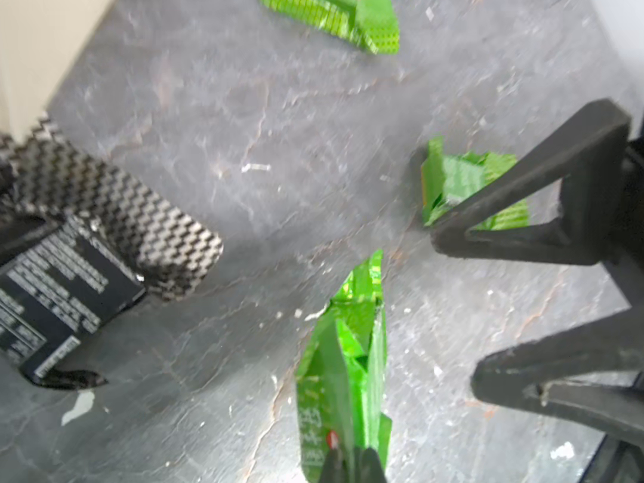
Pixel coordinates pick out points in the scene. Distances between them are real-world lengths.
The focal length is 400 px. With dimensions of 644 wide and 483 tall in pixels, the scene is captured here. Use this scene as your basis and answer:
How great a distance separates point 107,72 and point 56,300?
0.098 meters

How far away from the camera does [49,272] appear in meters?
0.136

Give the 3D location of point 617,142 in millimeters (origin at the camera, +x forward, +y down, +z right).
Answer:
(137, -33, 107)

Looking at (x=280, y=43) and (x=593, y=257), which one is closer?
(x=593, y=257)

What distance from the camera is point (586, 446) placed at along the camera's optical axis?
0.264 meters

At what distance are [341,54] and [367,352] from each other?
0.200 m

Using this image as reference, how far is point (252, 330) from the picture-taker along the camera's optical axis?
0.180 m

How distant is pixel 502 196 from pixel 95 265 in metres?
0.147

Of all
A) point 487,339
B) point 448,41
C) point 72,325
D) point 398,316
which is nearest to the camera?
point 72,325

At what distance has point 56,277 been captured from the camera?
0.137 metres

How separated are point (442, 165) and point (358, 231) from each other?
6.9 centimetres

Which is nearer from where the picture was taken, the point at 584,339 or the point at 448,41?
the point at 584,339

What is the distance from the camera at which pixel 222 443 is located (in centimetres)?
16.3

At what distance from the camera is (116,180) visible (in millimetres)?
151

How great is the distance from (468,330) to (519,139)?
172 mm

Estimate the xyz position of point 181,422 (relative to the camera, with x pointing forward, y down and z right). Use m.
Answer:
(0.159, 0.065, -0.053)

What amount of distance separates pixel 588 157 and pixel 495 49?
245mm

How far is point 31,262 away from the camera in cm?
13.5

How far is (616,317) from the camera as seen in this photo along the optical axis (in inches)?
3.85

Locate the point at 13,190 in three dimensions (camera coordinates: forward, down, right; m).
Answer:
(0.141, -0.016, -0.102)

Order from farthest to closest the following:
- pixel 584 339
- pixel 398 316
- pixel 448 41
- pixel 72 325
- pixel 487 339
1. pixel 448 41
2. pixel 487 339
3. pixel 398 316
4. pixel 72 325
5. pixel 584 339

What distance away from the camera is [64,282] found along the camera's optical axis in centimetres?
13.7

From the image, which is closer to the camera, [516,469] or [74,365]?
[74,365]
